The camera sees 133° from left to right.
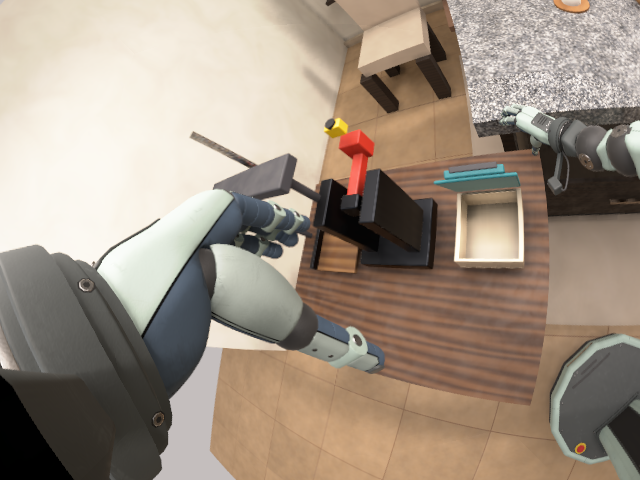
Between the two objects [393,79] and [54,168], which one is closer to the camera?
[54,168]

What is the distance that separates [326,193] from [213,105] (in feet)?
4.906

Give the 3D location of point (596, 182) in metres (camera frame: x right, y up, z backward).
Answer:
(0.975, 0.203, -0.605)

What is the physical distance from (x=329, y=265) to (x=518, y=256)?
0.493m

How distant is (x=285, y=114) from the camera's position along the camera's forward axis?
2025 mm

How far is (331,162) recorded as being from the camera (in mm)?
2255

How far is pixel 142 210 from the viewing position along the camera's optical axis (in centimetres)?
127.9

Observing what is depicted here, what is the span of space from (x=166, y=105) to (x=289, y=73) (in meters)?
1.148

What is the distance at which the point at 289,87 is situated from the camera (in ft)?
6.733

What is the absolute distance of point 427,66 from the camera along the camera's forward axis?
140.8 cm

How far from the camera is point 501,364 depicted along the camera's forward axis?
41.5 centimetres

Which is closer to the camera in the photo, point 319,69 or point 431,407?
point 431,407

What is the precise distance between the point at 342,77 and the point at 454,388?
290.3 centimetres

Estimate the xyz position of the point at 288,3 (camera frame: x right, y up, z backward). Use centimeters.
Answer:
(-31.4, 235.4, -202.0)

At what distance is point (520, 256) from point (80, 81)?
77.90 inches

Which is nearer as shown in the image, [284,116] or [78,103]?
[78,103]

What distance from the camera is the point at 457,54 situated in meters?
1.633

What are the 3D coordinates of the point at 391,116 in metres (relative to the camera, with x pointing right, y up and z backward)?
(0.553, 0.956, -1.938)

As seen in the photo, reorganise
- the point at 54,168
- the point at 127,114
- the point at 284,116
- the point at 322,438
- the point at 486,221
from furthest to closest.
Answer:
the point at 284,116 → the point at 322,438 → the point at 127,114 → the point at 54,168 → the point at 486,221

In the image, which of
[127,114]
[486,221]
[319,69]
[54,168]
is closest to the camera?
[486,221]

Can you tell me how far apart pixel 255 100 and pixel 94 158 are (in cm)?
119.6

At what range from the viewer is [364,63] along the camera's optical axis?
158.3 cm

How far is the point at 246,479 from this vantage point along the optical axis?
1835 millimetres
